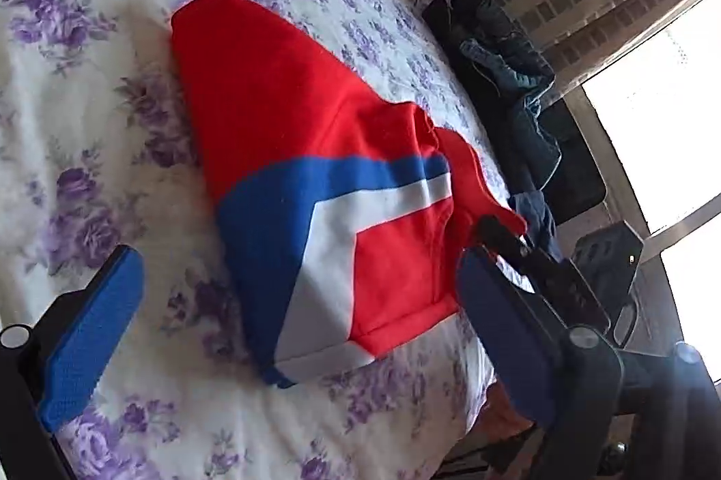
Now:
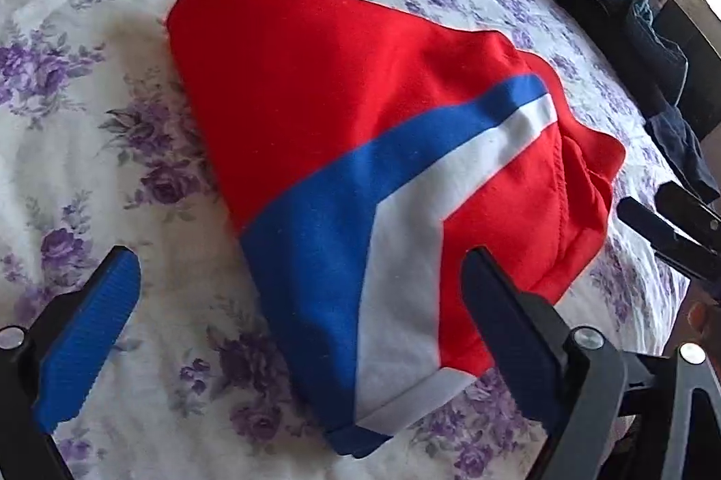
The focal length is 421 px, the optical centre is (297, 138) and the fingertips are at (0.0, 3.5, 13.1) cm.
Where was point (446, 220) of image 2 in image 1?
[358, 234]
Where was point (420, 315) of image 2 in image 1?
[339, 296]
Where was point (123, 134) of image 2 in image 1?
[131, 101]
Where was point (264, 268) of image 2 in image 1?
[231, 233]
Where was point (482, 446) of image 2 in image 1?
[365, 401]
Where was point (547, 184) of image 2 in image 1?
[430, 240]
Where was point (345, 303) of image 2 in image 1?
[288, 271]
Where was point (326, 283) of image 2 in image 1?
[275, 254]
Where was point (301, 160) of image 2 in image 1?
[260, 157]
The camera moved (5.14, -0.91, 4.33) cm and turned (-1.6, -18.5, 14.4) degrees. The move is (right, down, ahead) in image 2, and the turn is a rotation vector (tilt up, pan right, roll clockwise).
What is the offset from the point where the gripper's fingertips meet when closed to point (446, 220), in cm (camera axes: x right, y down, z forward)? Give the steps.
Match in image 1: (358, 234)
Lens distortion: small
Corrected for the turn = (358, 234) rotated by (1.6, 18.5, -14.4) degrees = (531, 194)
Shift in x = 531 - 446 = 85 px
Pixels from centre = 531 - 297 = 234 px
Depth = (focal length × move right - pixels from centre × move ahead) / shift = (421 × 5.14 - 234 × 4.33) / 85 = (2163.94 - 1013.22) / 85 = 1150.72 / 85 = 13.5 cm
Right of the camera ≈ 5.1 cm
Down from the camera ≈ 2.8 cm
From the fingertips = (right, down, depth) - fingertips = (5.1, 2.8, 13.5) - (0.0, 3.5, 13.1) = (5.1, -0.7, 0.4) cm
Would the fingertips close on that exact spot? no
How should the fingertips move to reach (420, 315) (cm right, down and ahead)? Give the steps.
Match in image 1: (339, 296)
Lens distortion: large, but it has little effect on this depth
Corrected for the turn = (339, 296) rotated by (1.6, 18.5, -14.4) degrees = (526, 264)
Shift in x = 526 - 420 = 106 px
Pixels from centre = 526 - 297 = 229 px
Depth = (focal length × move right - pixels from centre × move ahead) / shift = (421 × 5.14 - 229 × 4.33) / 106 = (2163.94 - 991.57) / 106 = 1172.37 / 106 = 11.1 cm
Right of the camera ≈ 3.5 cm
Down from the camera ≈ 5.1 cm
From the fingertips = (right, down, depth) - fingertips = (3.5, 5.1, 11.1) - (0.0, 3.5, 13.1) = (3.5, 1.6, -2.0) cm
Would the fingertips close on that exact spot? maybe
